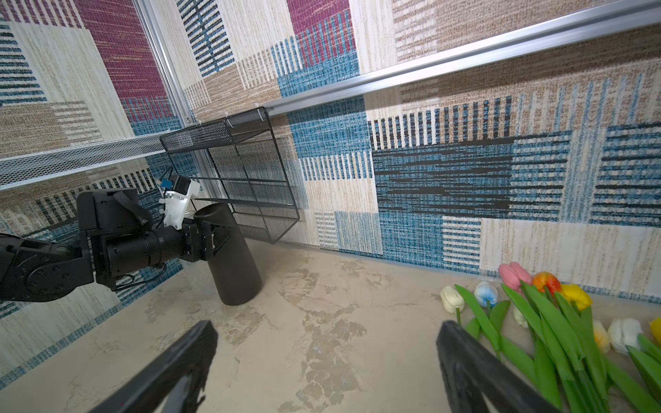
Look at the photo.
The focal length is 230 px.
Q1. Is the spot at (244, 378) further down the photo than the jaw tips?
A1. yes

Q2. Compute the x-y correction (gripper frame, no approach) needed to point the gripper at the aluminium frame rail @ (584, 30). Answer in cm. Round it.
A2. right 30 cm, up 13 cm

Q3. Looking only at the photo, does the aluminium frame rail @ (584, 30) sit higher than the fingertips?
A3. yes

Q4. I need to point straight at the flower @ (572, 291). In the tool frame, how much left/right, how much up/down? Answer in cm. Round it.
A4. right 36 cm, down 17 cm

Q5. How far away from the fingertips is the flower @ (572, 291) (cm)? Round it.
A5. approximately 44 cm

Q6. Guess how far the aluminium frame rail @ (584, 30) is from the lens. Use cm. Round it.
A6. approximately 27 cm

